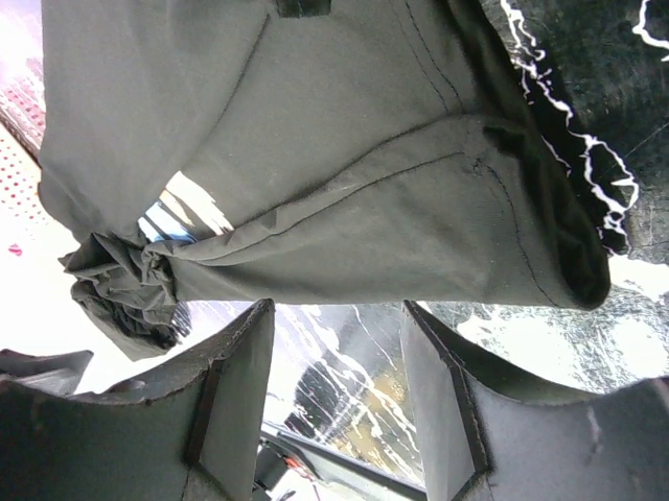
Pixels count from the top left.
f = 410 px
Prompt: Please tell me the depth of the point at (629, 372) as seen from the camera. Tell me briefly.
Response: Roughly 15.7 centimeters from the viewpoint.

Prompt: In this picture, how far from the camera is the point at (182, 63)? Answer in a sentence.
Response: That's 21.4 centimeters.

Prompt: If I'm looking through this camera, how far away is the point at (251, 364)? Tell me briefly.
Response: Estimated at 11.2 centimeters.

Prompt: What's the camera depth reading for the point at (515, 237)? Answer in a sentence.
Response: It's 15.1 centimeters away.

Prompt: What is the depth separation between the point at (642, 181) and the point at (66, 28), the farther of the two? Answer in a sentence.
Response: It's 15.9 centimeters deeper.

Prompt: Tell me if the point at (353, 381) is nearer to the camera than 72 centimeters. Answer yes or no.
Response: Yes

